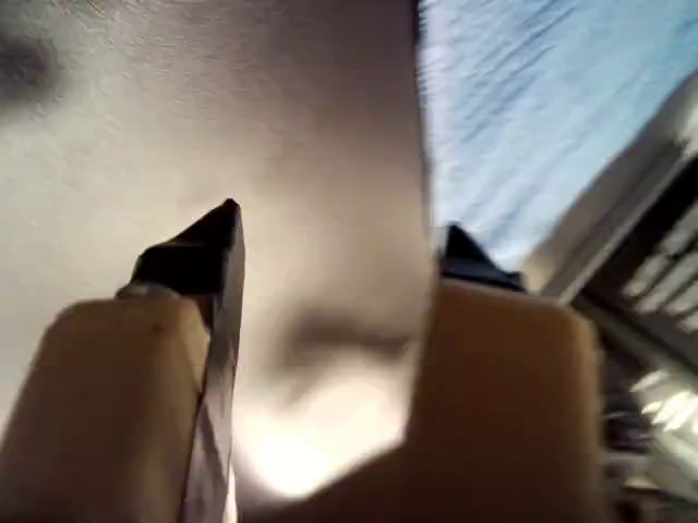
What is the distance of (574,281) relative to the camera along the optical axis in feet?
2.27

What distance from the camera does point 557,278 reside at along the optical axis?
2.280 ft

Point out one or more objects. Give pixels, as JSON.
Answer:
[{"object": "cloth", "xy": [545, 109]}]
